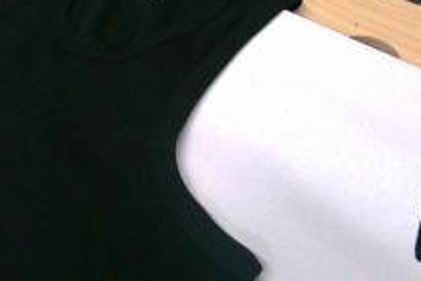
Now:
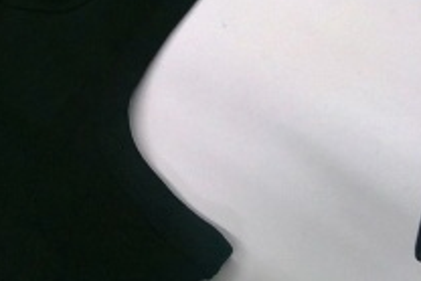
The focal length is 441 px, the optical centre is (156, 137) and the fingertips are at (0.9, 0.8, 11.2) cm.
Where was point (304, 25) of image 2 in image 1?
[320, 87]
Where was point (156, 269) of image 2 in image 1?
[199, 280]
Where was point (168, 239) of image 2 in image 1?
[208, 256]
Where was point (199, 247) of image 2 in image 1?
[234, 264]
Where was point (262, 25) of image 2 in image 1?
[285, 85]
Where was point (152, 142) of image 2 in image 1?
[194, 177]
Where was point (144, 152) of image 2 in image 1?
[188, 185]
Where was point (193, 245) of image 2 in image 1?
[229, 262]
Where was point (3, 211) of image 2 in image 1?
[70, 226]
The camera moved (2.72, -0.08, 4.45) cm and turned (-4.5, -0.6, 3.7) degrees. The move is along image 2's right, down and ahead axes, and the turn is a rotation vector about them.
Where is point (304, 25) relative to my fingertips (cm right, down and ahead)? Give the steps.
Match in image 1: (320, 87)
Lens distortion: small
With the camera's turn undone = (320, 87) rotated by (4.5, 0.6, -3.7) degrees = (323, 40)
Shift in x = 323 - 304 = 19 px
Pixels from centre = 323 - 156 = 167 px
Depth = (focal length * move right - pixels from centre * move ahead) / shift = (441 * 2.72 - 167 * 4.45) / 19 = (1199.52 - 743.15) / 19 = 456.37 / 19 = 24.0 cm
Right of the camera = (x - centre x) * depth / focal length = (304 - 156) * 24.0 / 441 = 8.1 cm
Down from the camera = (y - centre y) * depth / focal length = (25 - 137) * 24.0 / 441 = -6.1 cm
From the fingertips = (right, down, depth) - fingertips = (8.1, -6.1, 24.0) - (0.9, 0.8, 11.2) = (7.2, -6.9, 12.8) cm
Between the fingers? no
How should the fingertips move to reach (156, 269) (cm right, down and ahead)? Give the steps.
Match in image 1: (199, 280)
Lens distortion: small
With the camera's turn undone = (199, 280) rotated by (4.5, 0.6, -3.7) degrees = (211, 240)
Shift in x = 211 - 156 = 55 px
Pixels from centre = 211 - 156 = 55 px
Depth = (focal length * move right - pixels from centre * move ahead) / shift = (441 * 2.72 - 55 * 4.45) / 55 = (1199.52 - 244.75) / 55 = 954.77 / 55 = 17.4 cm
Right of the camera = (x - centre x) * depth / focal length = (156 - 156) * 17.4 / 441 = 0.0 cm
Down from the camera = (y - centre y) * depth / focal length = (269 - 137) * 17.4 / 441 = 5.2 cm
From the fingertips = (right, down, depth) - fingertips = (0.0, 5.2, 17.4) - (0.9, 0.8, 11.2) = (-0.9, 4.4, 6.2) cm
Between the fingers? no
